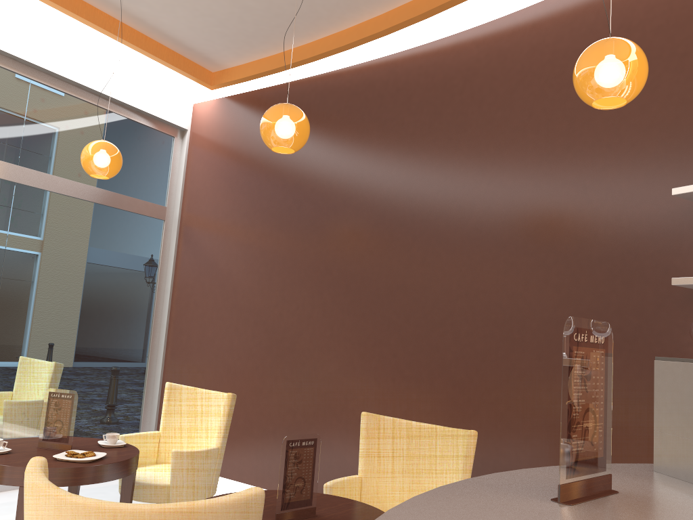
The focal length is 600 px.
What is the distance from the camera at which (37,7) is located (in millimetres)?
4827

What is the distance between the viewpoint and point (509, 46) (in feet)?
13.9

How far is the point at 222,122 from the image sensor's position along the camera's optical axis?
6.15 m

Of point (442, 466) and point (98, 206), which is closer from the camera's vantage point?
point (442, 466)

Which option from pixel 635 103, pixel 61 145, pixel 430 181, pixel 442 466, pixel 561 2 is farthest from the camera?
pixel 61 145

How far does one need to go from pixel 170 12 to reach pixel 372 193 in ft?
7.42

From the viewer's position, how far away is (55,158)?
5.25m

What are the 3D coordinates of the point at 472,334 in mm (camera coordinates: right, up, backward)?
(861, -513, -4118)

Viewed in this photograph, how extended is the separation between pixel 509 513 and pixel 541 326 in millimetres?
2693

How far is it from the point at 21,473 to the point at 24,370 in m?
2.31

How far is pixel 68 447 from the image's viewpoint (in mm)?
3413

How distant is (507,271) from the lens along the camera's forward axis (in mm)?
3987

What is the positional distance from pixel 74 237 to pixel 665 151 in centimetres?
470

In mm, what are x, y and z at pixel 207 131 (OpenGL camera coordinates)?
(-1451, 1338, -6262)

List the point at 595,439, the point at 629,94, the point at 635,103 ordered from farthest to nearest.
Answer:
the point at 635,103, the point at 629,94, the point at 595,439

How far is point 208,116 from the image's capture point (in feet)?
20.6

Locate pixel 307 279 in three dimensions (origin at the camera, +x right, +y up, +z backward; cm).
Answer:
(-34, -17, -521)

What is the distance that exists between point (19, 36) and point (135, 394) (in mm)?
3353

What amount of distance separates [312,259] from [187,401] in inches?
62.7

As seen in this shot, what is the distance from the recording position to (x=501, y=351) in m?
3.94

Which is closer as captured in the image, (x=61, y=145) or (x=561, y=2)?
(x=561, y=2)

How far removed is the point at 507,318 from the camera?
3936 mm

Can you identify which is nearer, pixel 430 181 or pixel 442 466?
pixel 442 466
